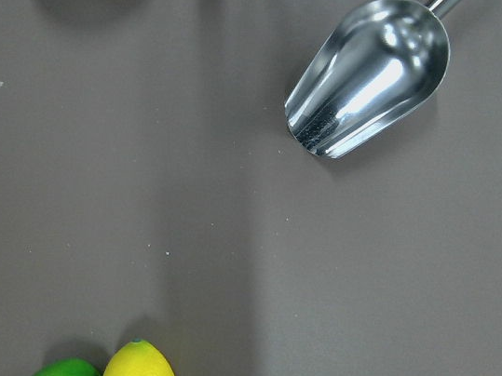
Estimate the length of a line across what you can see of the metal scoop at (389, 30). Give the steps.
Physical size ≈ 9.0 cm
Opposite edges: (360, 7), (444, 75)
Apparent size = √((444 - 360)² + (75 - 7)²) = 108 px
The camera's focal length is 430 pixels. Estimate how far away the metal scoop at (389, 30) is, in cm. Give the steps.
Distance from the camera = focal length · physical size / apparent size = 430 · 9.0 / 108 = 35.8 cm
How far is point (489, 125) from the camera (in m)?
0.376
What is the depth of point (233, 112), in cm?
40.8
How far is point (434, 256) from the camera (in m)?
0.376
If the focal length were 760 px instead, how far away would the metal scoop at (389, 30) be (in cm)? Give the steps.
Distance from the camera = focal length · physical size / apparent size = 760 · 9.0 / 108 = 63.3 cm
